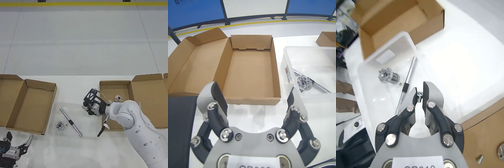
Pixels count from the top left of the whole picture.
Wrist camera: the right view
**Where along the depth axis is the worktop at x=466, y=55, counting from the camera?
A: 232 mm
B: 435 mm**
A

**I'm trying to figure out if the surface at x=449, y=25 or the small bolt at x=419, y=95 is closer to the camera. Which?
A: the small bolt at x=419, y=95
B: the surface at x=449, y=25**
A

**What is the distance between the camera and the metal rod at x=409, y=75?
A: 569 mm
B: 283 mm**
B

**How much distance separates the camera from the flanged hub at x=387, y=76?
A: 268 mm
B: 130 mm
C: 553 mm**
A

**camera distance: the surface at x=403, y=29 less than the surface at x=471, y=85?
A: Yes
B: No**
B

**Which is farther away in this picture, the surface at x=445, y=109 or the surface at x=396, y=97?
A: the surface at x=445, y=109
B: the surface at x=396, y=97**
B

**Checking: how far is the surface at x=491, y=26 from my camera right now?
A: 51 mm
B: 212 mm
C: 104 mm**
B

